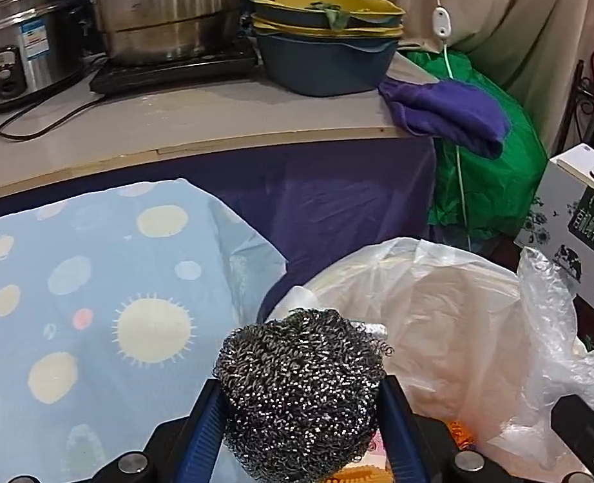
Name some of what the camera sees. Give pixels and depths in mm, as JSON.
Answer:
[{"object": "steel wool scourer", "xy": [301, 396], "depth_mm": 97}]

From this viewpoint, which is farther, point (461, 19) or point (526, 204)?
point (461, 19)

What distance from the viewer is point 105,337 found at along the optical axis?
281 millimetres

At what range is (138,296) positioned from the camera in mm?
314

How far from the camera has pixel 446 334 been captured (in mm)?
352

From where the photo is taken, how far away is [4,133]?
51.1 centimetres

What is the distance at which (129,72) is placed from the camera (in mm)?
569

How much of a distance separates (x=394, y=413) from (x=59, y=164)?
49.5cm

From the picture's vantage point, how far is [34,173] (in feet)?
1.387

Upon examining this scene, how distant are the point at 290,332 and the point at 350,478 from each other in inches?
9.16

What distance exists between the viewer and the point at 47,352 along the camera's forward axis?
0.265 meters

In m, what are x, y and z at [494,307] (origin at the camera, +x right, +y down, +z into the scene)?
(0.166, 0.052, 0.300)

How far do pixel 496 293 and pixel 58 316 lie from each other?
369mm

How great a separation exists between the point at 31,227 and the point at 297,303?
1.059 ft

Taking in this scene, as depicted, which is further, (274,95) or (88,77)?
(88,77)

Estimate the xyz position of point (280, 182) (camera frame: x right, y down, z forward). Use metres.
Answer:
(-0.026, -0.094, 0.628)

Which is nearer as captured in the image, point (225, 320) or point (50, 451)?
point (50, 451)

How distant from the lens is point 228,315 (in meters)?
0.315
